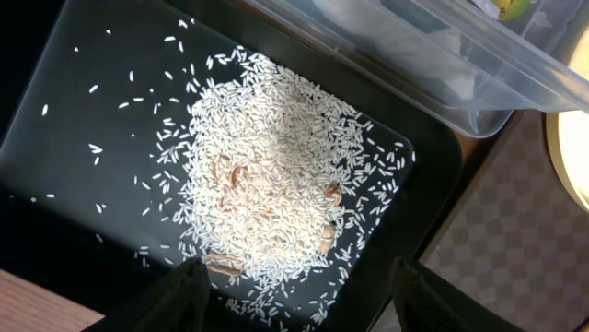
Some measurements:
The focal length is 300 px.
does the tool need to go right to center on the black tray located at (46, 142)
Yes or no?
no
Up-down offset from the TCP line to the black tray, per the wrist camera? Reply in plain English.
Nudge it 0.1 centimetres up.
